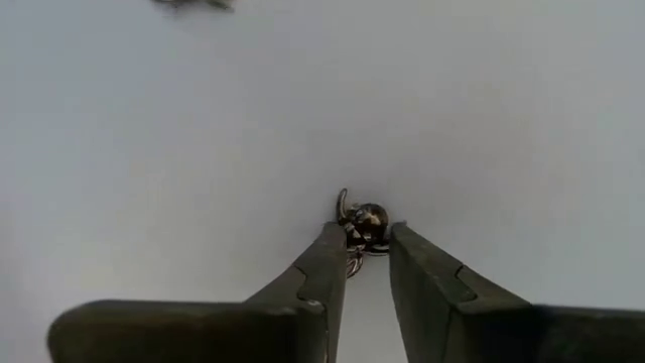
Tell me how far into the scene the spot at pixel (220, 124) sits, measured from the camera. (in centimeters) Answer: about 11.5 cm
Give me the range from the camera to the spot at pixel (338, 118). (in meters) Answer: about 0.113 m
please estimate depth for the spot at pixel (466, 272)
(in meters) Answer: about 0.070 m
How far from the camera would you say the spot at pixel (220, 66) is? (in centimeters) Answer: about 11.4 cm
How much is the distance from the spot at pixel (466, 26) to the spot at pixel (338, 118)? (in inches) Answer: about 2.1 in
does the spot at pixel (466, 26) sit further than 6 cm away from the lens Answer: yep
